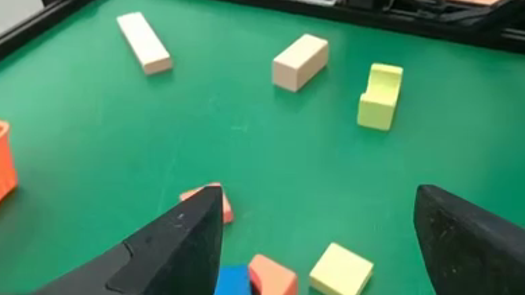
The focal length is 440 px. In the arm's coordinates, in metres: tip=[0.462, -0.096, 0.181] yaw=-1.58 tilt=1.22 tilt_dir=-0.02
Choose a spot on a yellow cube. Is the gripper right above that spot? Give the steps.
Yellow cube: pixel (342, 272)
Spot straight below the gripper: below the picture
Gap right in the picture ≈ 0.031 m
Gap up in the picture ≈ 0.084 m
Picture right, in the arm's axes = (cos(yaw), sin(yaw)) = (cos(-1.58), sin(-1.58)) = (-0.009, -1.000)
Picture up, in the arm's axes = (-sin(yaw), cos(yaw)) = (1.000, -0.009)
Move = gap right · picture right + gap up · picture up = 0.031 · (-0.009, -1.000) + 0.084 · (1.000, -0.009) = (0.084, -0.032) m
Target = tip + move = (0.462, -0.096) + (0.084, -0.032) = (0.546, -0.128) m
Distance to move = √(0.084² + (-0.032)²) = 0.090 m
Lined up (within 0.02 m)? 0.090 ≥ 0.02, so no
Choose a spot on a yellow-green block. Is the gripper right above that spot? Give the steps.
Yellow-green block: pixel (378, 97)
Spot straight below the gripper: below the picture
Gap right in the picture ≈ 0.080 m
Gap up in the picture ≈ 0.248 m
Picture right, in the arm's axes = (cos(yaw), sin(yaw)) = (cos(-1.58), sin(-1.58)) = (-0.009, -1.000)
Picture up, in the arm's axes = (-sin(yaw), cos(yaw)) = (1.000, -0.009)
Move = gap right · picture right + gap up · picture up = 0.080 · (-0.009, -1.000) + 0.248 · (1.000, -0.009) = (0.247, -0.082) m
Target = tip + move = (0.462, -0.096) + (0.247, -0.082) = (0.709, -0.178) m
Distance to move = √(0.247² + (-0.082)²) = 0.260 m
Lined up (within 0.02 m)? 0.260 ≥ 0.02, so no
